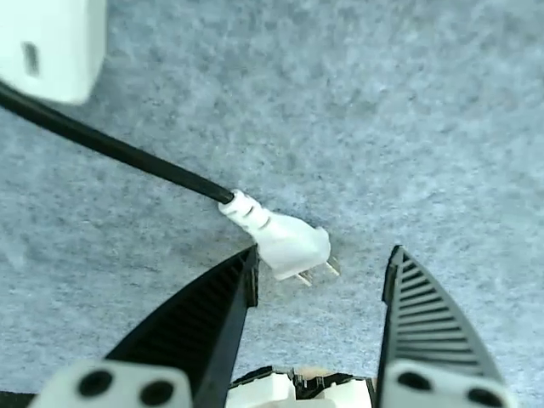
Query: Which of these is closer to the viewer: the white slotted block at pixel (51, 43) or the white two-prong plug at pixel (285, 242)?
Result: The white slotted block, I think.
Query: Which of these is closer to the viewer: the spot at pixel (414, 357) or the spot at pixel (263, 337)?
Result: The spot at pixel (414, 357), I think.
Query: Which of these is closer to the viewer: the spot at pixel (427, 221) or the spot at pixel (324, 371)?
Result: The spot at pixel (427, 221), I think.
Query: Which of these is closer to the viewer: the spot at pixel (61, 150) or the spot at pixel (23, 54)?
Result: The spot at pixel (23, 54), I think.
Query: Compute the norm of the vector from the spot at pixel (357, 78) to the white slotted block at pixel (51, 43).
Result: Roughly 6.4cm.
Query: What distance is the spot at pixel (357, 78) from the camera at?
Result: The camera is 9.3cm from the spot at pixel (357, 78).
